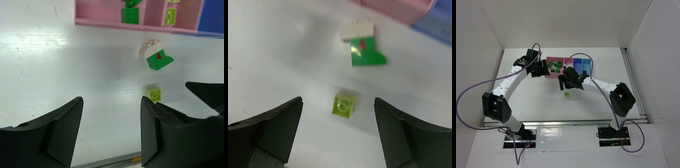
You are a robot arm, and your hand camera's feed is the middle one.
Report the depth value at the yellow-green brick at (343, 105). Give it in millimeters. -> 218 millimeters
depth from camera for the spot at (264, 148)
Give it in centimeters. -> 8.0 centimeters
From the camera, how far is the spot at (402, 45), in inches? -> 8.0 inches
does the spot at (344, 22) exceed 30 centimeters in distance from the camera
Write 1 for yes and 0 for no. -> 0
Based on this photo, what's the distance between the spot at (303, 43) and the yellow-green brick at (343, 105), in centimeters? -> 12.5 centimeters
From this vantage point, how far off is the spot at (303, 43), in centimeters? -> 23.1 centimeters
